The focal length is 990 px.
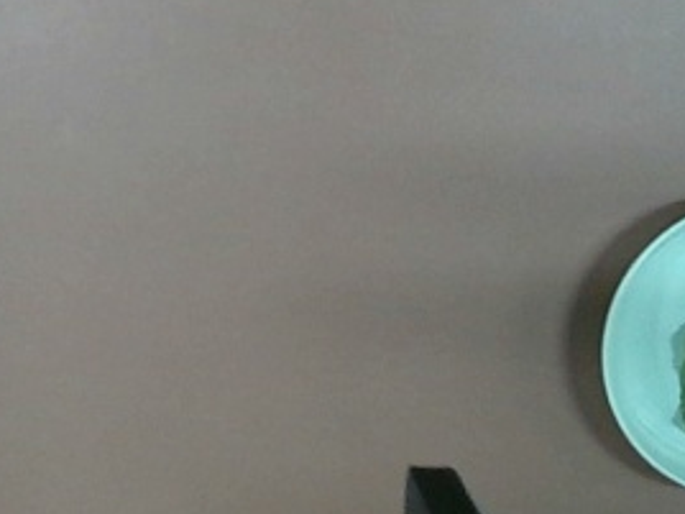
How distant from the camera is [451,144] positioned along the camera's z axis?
0.66 m

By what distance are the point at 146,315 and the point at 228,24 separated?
19.8 centimetres

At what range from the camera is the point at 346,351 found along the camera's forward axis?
0.68m

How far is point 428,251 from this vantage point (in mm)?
670

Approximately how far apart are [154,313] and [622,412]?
0.31m

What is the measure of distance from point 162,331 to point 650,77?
35.6cm

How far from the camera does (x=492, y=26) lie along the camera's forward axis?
64.5cm

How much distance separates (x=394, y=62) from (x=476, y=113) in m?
0.06

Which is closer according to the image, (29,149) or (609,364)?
(29,149)

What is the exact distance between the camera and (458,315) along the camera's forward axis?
2.235 ft

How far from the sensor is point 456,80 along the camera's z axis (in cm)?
64.9

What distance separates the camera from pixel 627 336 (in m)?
0.69

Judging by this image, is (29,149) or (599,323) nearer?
(29,149)

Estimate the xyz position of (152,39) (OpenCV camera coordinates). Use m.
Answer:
(-0.121, -0.139, 0.616)

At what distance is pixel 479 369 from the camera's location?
0.69 m

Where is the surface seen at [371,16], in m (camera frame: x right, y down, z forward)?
(0.018, -0.154, 0.633)
